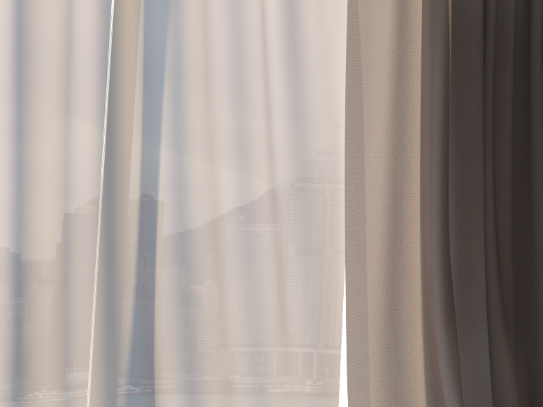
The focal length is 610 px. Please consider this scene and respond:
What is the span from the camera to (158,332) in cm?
172

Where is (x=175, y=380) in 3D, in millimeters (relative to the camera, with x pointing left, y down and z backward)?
(253, 475, -1738)

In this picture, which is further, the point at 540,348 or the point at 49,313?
the point at 540,348

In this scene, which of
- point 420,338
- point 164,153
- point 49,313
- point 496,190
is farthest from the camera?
point 496,190

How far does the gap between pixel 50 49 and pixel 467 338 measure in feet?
4.64

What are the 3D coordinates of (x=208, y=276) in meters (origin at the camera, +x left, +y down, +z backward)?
(0.16, 0.19, -1.69)

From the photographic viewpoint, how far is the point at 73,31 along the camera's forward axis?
160cm

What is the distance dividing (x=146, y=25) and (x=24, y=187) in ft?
1.68

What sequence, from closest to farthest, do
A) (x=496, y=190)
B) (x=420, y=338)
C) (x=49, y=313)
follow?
(x=49, y=313)
(x=420, y=338)
(x=496, y=190)

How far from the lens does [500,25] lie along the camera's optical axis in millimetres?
1998

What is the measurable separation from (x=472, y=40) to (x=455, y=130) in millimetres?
302

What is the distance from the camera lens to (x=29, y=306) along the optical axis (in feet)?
5.03

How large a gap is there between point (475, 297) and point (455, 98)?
64 centimetres

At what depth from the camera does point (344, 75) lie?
185cm

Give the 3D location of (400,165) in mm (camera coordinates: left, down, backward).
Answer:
(-392, -114, -1834)

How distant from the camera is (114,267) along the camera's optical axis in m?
1.61

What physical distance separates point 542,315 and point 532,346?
120 millimetres

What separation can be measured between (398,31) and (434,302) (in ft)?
2.75

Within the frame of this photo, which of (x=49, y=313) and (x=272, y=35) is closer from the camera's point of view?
(x=49, y=313)

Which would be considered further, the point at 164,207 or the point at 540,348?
the point at 540,348

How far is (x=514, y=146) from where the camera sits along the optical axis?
206 centimetres

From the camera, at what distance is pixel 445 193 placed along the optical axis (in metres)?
1.81

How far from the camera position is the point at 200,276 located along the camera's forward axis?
5.54ft
